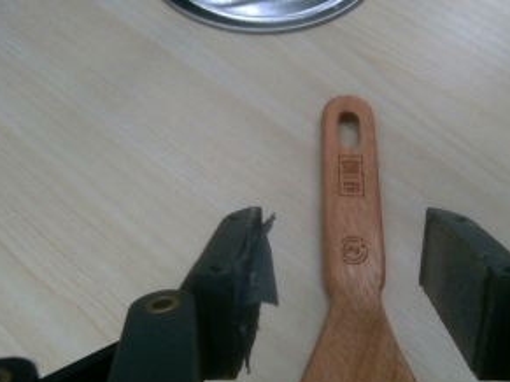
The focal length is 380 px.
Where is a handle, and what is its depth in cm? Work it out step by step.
Position in the image: (351, 205)
Opposite edges: (323, 199), (379, 195)
Size in the image = √((379 - 323)² + (199 - 195)²) = 56 px
Physical size ≈ 2.4 cm
Depth = focal length · physical size / size in the image = 380 · 2.4 / 56 = 16.3 cm
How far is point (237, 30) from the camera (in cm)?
20.8
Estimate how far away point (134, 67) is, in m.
0.197
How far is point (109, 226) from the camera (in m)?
0.165
